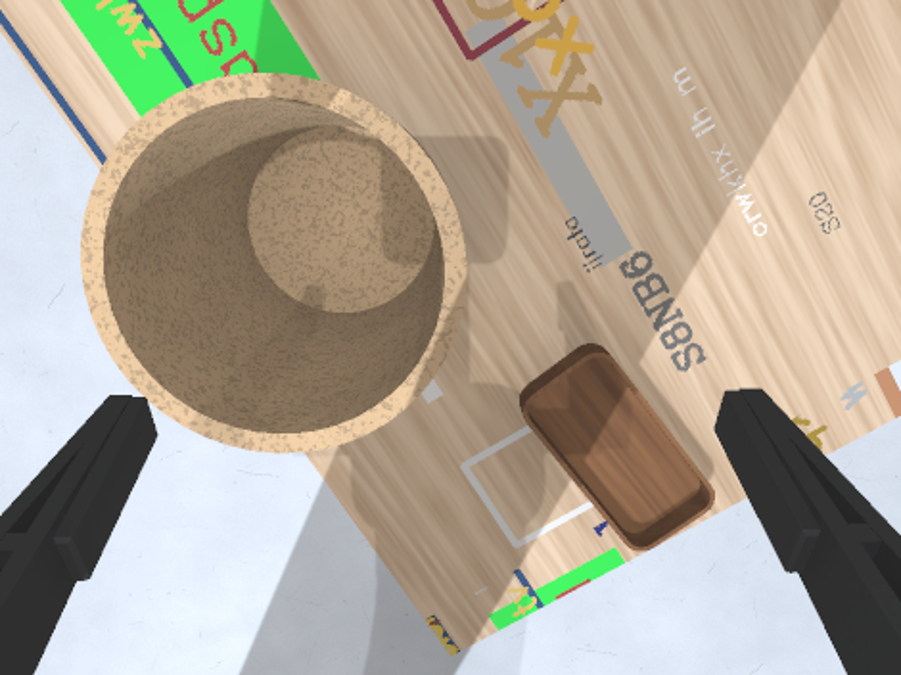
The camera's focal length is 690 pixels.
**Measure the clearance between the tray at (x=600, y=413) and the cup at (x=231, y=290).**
58 mm

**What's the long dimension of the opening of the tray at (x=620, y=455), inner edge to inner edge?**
81 mm

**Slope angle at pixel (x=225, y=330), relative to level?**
89°

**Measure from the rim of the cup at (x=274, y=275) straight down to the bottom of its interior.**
112 mm

